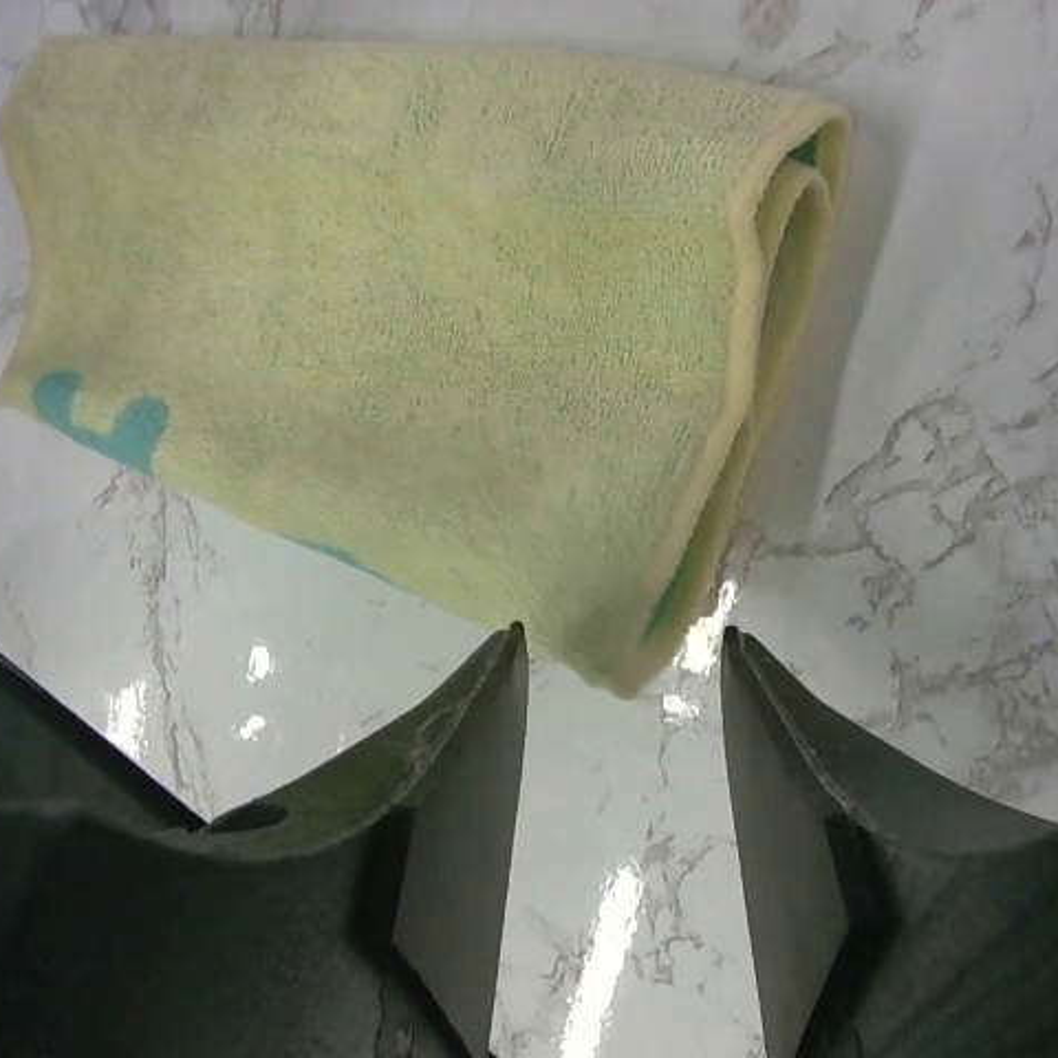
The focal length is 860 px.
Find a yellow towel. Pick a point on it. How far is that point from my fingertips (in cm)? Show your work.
Where the fingertips would meet: pixel (621, 651), depth ≈ 14.9 cm
Yellow towel: pixel (452, 314), depth ≈ 19.9 cm
Forward = object depth - fingertip depth = 19.9 - 14.9 = 5.0 cm
Right of the fingertips ≈ -4.0 cm
Down from the fingertips ≈ -7.1 cm
Total distance = √(forward² + right² + down²) = √(5.0² + (-4.0)² + (-7.1)²) = 9.6 cm
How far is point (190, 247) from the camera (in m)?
0.24
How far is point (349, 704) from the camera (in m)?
0.27
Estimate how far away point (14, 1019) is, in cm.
3.2
